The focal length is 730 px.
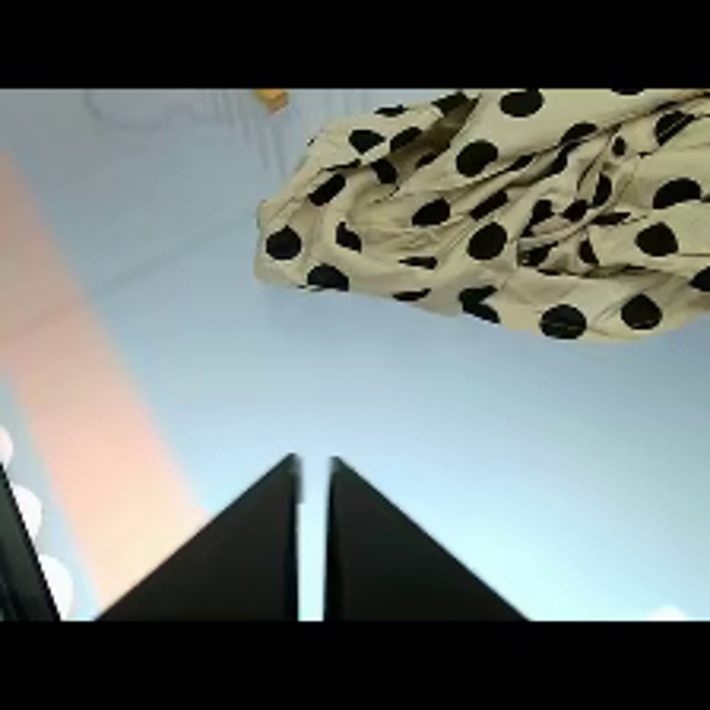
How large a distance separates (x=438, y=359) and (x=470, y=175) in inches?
5.06

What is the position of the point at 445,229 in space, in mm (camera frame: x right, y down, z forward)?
(95, -113, 505)

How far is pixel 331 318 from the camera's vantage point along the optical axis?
0.51 metres

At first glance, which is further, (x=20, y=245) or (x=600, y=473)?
(x=20, y=245)

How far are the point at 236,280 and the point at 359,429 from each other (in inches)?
6.80

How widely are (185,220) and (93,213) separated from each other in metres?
0.09

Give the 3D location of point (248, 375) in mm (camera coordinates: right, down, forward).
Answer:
(-40, -12, 485)

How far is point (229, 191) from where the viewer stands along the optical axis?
2.018 ft

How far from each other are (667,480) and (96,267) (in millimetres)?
439

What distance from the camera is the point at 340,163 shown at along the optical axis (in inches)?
19.96

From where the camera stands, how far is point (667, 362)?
1.477 feet

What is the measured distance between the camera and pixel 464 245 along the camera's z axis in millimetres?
487

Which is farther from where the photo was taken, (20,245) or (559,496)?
(20,245)

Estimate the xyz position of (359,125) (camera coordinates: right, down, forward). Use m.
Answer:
(0.037, -0.195, 0.530)

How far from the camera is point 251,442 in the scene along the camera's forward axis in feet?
1.48

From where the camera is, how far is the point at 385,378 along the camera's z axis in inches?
18.63

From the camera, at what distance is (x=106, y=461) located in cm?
46.6

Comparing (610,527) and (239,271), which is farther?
(239,271)

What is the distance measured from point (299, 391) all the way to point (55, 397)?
0.17 metres

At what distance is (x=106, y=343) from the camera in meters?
0.53

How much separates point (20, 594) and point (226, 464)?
138 mm
